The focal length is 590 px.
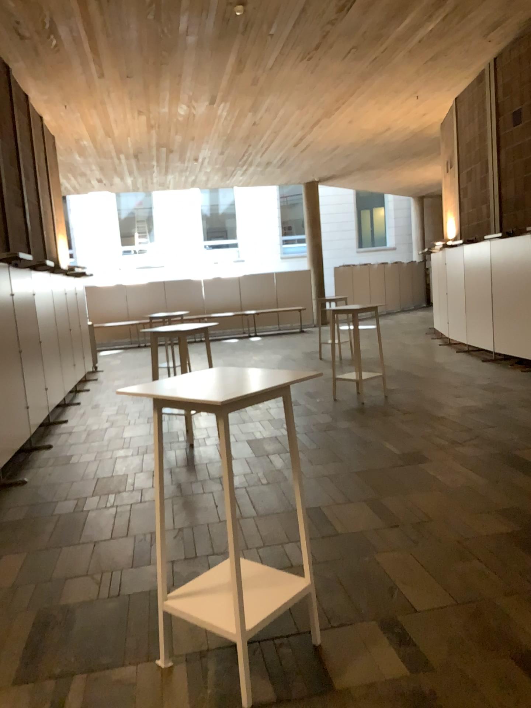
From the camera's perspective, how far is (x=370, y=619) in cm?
267

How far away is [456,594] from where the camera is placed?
2.82 metres

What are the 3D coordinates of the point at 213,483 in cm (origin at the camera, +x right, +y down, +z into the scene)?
(-41, 109, 468)

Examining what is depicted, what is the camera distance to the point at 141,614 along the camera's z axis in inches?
113

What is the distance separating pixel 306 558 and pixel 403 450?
7.53 feet

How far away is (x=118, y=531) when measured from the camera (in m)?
3.88

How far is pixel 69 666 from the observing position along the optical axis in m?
2.52

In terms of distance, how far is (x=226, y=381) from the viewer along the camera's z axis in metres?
2.24

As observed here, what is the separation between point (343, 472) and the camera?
459 centimetres

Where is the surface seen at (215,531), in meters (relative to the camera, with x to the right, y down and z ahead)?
(-0.31, 1.17, 3.77)

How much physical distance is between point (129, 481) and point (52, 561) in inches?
50.6

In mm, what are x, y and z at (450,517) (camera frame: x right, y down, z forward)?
(1158, 1061, 3682)

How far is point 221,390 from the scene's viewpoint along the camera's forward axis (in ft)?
7.07

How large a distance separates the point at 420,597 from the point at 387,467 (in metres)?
1.83

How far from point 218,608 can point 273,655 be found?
14.4 inches

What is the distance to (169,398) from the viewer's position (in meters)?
2.13
